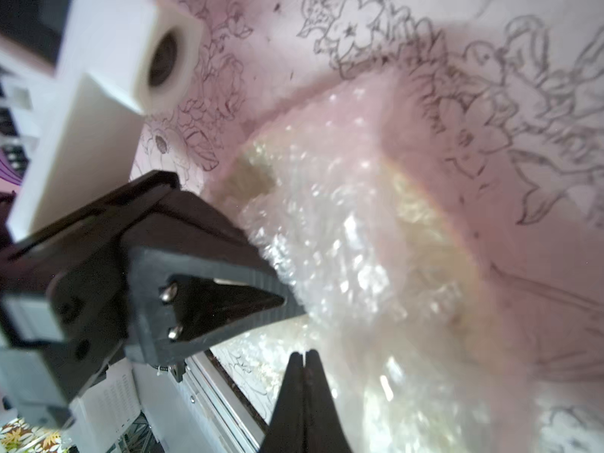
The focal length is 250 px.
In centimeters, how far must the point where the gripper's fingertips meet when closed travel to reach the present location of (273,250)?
4.3

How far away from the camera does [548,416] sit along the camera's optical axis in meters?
0.082

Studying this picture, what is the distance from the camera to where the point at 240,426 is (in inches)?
10.59

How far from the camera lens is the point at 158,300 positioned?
0.345ft

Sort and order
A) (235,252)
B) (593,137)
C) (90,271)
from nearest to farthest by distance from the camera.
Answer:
1. (593,137)
2. (90,271)
3. (235,252)

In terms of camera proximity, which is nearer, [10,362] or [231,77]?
[10,362]

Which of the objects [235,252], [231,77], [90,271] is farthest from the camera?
[231,77]

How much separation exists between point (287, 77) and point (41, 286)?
113mm

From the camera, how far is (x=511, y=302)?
80mm

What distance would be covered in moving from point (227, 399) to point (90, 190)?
0.257 m

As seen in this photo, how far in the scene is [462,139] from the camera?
7.8 centimetres

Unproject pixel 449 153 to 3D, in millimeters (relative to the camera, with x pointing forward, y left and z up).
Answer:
(81, -47, 22)

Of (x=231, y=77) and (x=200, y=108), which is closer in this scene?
(x=231, y=77)

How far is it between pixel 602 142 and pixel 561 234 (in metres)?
0.022

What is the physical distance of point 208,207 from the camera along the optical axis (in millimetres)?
122

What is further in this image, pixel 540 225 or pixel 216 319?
pixel 216 319

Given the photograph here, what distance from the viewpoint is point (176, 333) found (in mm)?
115

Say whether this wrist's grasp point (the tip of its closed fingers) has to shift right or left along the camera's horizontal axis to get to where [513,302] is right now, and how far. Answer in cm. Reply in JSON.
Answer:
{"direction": "right", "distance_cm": 6.6}

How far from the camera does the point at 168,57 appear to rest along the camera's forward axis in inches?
3.27

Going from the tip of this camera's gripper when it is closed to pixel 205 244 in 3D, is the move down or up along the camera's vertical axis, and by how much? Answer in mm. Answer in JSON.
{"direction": "up", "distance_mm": 42}

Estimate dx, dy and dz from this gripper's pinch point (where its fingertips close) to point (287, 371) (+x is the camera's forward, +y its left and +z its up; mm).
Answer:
(-13, 6, 6)

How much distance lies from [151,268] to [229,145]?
89 mm

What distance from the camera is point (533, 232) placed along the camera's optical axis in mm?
72

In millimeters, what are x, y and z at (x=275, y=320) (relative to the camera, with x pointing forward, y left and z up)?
(122, 13, -42)

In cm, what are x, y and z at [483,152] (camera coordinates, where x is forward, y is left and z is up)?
(7.5, -5.4, 2.1)

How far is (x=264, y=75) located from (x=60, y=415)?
0.507 feet

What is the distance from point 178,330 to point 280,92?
11.3cm
